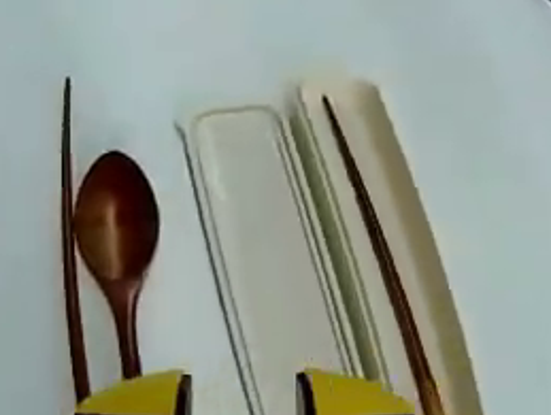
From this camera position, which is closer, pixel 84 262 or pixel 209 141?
pixel 84 262

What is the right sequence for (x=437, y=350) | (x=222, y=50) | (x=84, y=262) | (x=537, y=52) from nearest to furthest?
(x=84, y=262), (x=437, y=350), (x=222, y=50), (x=537, y=52)

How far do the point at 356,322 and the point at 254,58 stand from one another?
0.167 m

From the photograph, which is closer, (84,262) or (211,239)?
(84,262)

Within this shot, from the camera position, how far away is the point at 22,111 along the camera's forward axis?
21.5 cm

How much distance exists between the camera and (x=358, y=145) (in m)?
0.252

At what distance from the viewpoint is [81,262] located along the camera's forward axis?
0.199 m

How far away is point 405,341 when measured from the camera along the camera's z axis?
0.734 feet

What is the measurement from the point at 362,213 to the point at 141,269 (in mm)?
119

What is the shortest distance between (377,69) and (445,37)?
0.091 m

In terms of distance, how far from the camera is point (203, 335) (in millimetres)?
205

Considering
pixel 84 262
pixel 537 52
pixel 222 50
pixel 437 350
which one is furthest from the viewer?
pixel 537 52

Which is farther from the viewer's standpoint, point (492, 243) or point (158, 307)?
point (492, 243)

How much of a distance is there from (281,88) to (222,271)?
118 mm

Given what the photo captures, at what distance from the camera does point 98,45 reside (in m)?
0.241

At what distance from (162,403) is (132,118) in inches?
6.96

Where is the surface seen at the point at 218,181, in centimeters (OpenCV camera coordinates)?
(-3.0, -1.3, 23.2)

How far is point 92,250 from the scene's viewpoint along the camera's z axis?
192 mm

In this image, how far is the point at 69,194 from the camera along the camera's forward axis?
8.15 inches

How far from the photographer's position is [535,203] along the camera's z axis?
29.8cm

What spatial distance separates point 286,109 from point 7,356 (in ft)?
0.662

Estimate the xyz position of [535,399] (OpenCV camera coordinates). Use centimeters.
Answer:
(17.4, 12.9, 24.4)

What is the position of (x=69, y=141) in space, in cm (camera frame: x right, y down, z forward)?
(-10.8, -3.4, 21.7)
